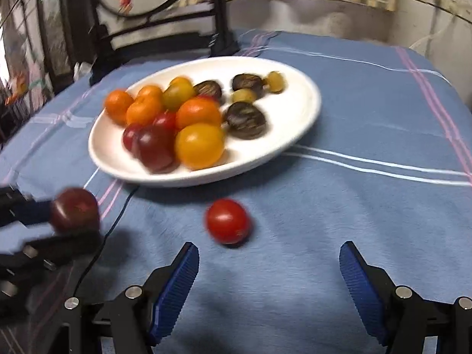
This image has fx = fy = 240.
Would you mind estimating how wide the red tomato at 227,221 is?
0.031 meters

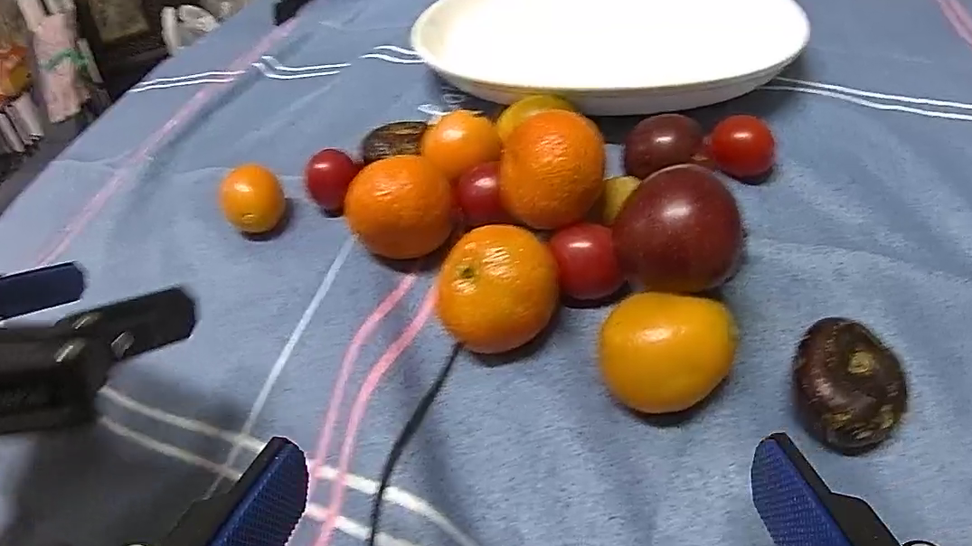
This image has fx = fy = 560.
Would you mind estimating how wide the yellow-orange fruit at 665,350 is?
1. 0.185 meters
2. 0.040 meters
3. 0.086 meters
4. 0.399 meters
2. 0.040 meters

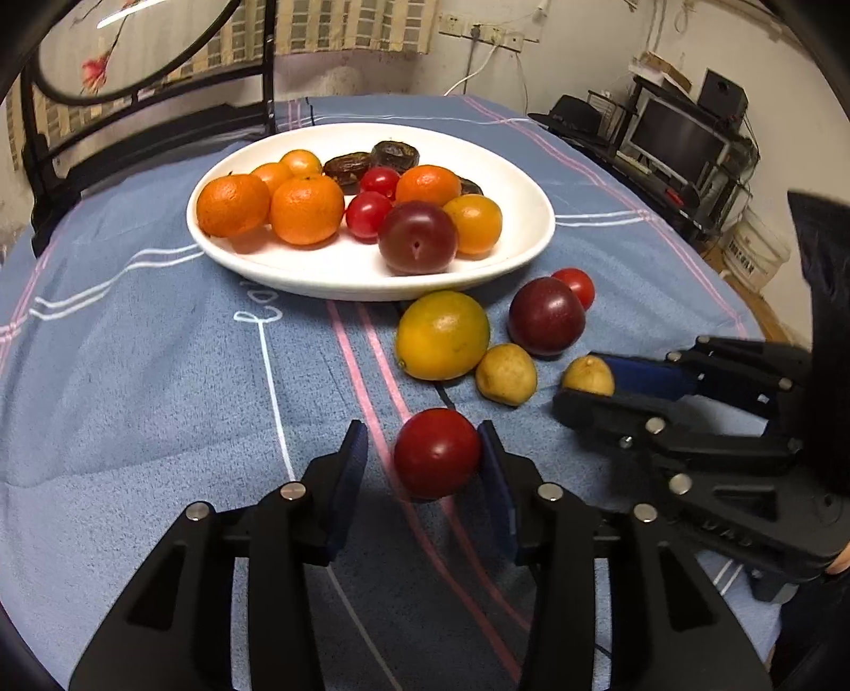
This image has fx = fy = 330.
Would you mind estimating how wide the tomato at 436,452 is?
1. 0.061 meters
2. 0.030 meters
2. 0.030 meters

